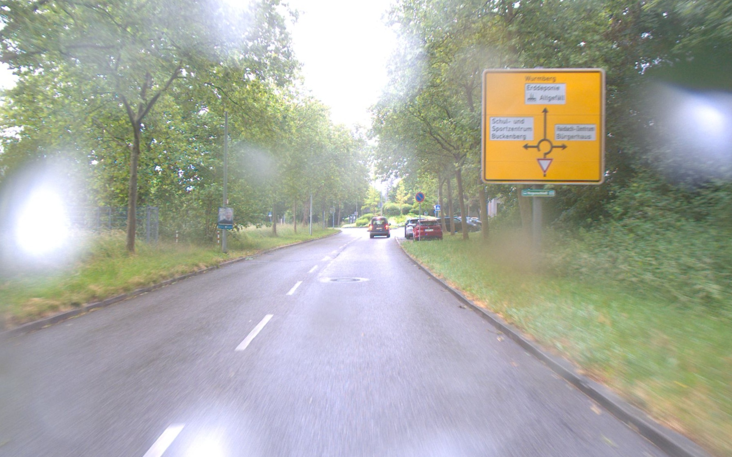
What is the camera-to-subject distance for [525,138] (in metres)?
15.1

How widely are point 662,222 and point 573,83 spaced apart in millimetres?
3994

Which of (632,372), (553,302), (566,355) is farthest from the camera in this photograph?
(553,302)

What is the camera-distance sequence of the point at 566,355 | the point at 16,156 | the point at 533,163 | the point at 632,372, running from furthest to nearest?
1. the point at 16,156
2. the point at 533,163
3. the point at 566,355
4. the point at 632,372

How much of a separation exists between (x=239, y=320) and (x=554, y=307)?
15.6 feet

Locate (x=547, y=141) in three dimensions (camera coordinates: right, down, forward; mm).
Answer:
(4180, -1915, 15106)

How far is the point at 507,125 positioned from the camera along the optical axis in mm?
15096

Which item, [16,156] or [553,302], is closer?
[553,302]

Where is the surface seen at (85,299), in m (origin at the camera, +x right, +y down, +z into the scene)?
(-5.02, 1.21, 11.85)

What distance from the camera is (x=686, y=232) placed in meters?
13.5

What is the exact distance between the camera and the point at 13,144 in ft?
108

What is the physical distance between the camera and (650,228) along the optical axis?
14881mm

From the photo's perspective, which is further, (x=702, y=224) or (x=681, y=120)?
(x=681, y=120)

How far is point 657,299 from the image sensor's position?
10571 mm

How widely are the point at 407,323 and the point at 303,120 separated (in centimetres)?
4483

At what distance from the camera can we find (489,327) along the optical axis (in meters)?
9.35

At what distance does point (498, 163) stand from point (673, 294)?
18.2 feet

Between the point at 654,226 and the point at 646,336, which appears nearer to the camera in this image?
the point at 646,336

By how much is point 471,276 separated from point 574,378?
8.38 meters

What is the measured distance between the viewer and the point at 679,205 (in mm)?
16987

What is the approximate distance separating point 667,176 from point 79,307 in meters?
14.7

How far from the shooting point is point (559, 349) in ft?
24.0

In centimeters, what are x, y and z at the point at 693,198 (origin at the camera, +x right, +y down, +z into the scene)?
(866, -76, 1734)
